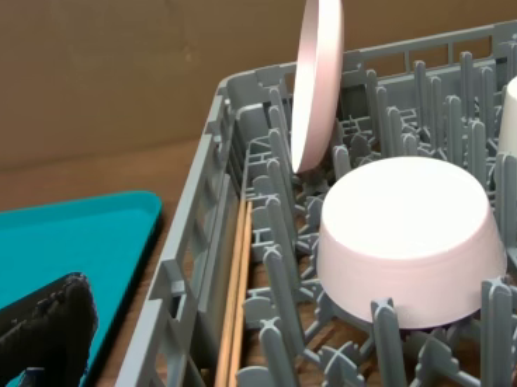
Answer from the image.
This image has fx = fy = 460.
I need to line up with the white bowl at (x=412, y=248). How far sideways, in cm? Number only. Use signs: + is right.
5.3
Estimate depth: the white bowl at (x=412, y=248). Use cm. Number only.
23.8
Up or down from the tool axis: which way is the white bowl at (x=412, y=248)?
down
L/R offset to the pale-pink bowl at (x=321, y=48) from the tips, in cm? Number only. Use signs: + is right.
0.7
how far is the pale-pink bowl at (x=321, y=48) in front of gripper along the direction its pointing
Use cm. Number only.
26.5
